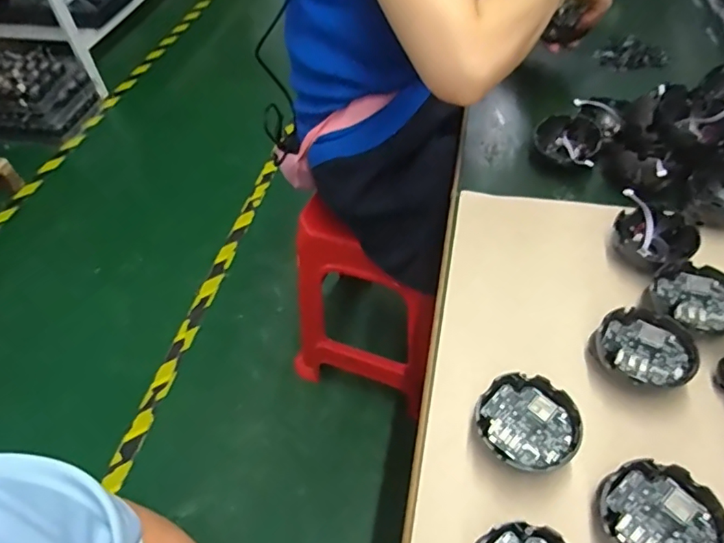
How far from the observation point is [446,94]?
52.9cm

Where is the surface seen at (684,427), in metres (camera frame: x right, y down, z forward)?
(0.244, 0.118, 0.387)

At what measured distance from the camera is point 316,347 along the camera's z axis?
1.144 metres

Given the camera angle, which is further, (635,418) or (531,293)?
(531,293)

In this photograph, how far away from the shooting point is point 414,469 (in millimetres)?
382

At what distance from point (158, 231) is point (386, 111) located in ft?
3.693

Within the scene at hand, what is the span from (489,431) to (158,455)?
3.381ft

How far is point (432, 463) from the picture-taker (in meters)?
0.382

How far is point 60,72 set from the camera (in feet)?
6.167

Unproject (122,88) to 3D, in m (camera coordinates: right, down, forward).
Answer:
(-1.057, -0.809, 2.262)

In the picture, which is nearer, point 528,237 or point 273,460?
point 528,237

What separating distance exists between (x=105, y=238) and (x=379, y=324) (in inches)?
37.68

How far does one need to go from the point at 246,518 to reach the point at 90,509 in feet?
2.926

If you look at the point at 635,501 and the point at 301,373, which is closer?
the point at 635,501

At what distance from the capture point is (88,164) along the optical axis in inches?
77.72

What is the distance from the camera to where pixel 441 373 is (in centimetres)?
43.1

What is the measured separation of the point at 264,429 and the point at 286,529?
235mm

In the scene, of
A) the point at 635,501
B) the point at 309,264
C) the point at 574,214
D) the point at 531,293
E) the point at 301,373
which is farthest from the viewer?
the point at 301,373

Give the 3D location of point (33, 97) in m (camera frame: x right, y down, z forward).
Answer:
(-1.157, -0.612, 1.804)

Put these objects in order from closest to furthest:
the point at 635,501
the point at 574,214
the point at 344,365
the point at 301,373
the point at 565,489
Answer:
the point at 635,501 → the point at 565,489 → the point at 574,214 → the point at 344,365 → the point at 301,373

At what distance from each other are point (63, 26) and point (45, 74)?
313 mm

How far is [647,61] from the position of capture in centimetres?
71.2

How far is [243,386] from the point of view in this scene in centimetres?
128.3
